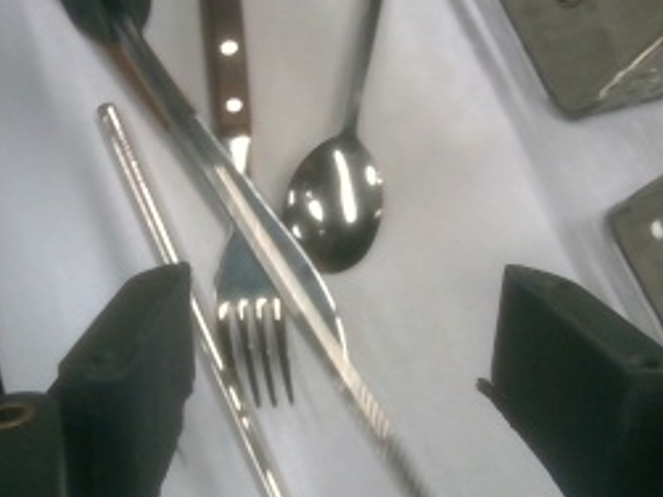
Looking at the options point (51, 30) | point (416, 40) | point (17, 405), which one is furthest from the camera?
point (416, 40)

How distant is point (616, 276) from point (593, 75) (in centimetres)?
8.3

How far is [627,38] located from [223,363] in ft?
0.626

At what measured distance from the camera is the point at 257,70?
0.790 ft

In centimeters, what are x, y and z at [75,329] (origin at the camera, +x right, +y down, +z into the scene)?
(-8.7, 2.7, 18.9)

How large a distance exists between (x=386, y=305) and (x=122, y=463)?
15.6cm

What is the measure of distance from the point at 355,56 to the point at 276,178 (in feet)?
0.233

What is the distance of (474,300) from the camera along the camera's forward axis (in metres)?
0.226

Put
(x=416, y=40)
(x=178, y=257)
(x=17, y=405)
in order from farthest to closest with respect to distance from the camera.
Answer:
(x=416, y=40) > (x=178, y=257) > (x=17, y=405)

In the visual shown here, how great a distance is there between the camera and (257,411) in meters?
0.193

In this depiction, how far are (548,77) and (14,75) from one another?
224mm

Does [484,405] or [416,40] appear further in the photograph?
[416,40]

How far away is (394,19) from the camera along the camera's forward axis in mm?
267

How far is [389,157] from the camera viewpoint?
241 mm

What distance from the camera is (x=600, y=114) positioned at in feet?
0.896

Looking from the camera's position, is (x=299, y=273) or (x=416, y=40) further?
(x=416, y=40)

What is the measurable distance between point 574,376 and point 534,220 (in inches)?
6.88

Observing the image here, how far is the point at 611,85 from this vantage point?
24.3 cm

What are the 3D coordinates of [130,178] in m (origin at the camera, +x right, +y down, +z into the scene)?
(-0.075, -0.026, 0.211)

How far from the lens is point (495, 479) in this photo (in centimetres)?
20.4

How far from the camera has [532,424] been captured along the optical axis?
0.296 feet

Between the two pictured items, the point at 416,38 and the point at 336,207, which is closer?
the point at 336,207

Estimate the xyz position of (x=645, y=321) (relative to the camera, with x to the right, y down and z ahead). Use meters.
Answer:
(0.127, 0.030, 0.240)
